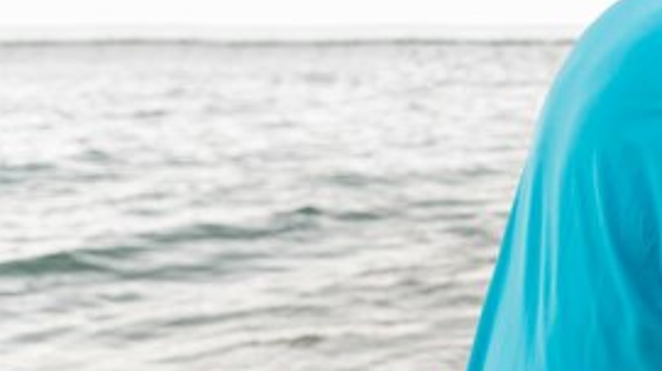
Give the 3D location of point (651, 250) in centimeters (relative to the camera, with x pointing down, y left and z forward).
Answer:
(10, -51, 222)

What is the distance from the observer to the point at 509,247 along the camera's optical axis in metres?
2.61

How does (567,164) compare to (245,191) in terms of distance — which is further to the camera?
(245,191)

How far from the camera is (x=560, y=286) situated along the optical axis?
2316mm

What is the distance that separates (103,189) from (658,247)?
15840mm

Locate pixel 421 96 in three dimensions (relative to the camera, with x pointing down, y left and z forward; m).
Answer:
(-2.54, -2.58, 39.59)

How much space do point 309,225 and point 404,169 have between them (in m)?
5.28

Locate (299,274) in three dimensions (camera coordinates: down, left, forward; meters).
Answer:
(0.75, 0.27, 11.67)

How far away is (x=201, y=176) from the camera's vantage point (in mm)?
18798

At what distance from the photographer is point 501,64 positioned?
6986 centimetres

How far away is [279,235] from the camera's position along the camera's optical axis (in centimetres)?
1384

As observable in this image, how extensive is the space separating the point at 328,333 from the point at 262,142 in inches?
610

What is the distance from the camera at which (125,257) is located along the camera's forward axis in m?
12.5

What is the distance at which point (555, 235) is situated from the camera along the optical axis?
233 cm

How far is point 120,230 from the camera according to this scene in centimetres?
1398

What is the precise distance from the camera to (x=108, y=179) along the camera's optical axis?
18816mm

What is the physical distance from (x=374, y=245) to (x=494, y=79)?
1543 inches

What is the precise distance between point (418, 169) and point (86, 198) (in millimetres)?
5035

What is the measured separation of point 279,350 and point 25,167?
12465mm
